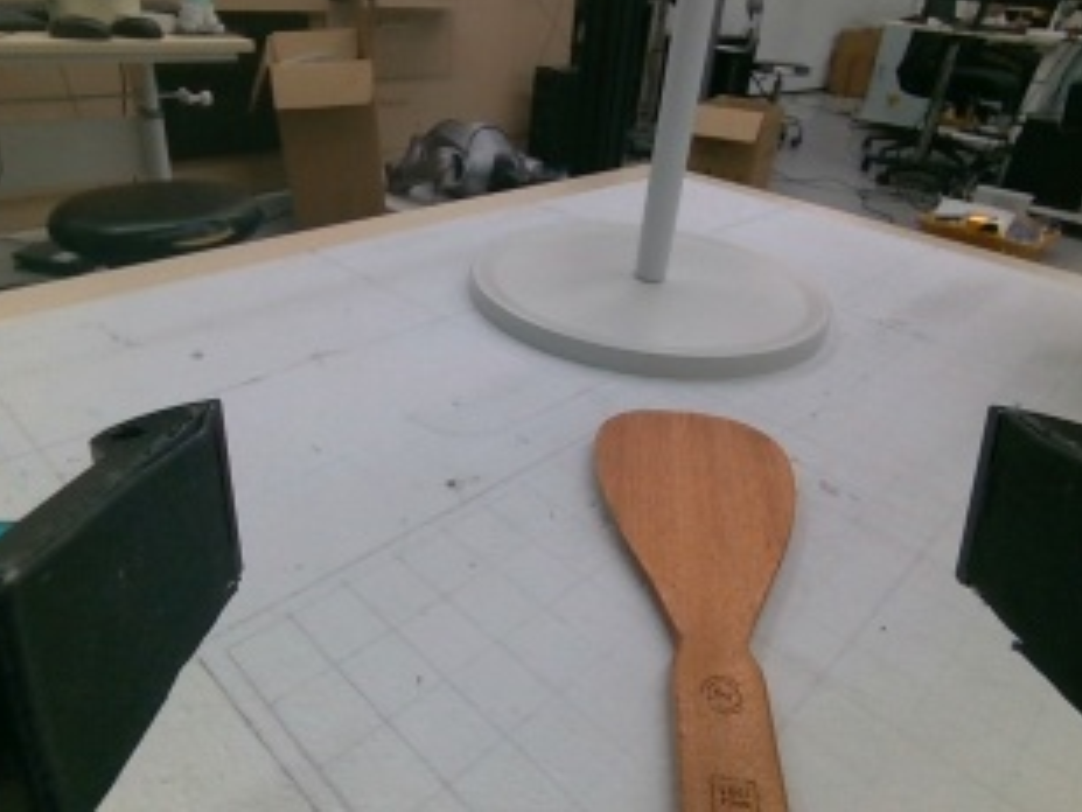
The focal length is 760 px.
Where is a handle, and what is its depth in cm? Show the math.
Position in the image: (730, 775)
Edges: (676, 729), (766, 724)
Apparent size = sqrt((766 - 676)**2 + (729 - 724)**2) = 90 px
True size ~ 2.3 cm
Depth = focal length * true size / apparent size = 760 * 2.3 / 90 = 19.4 cm
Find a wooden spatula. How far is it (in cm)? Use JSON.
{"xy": [695, 474], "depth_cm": 28.7}
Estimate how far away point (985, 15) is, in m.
3.382
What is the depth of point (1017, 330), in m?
0.454
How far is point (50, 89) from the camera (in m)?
1.885
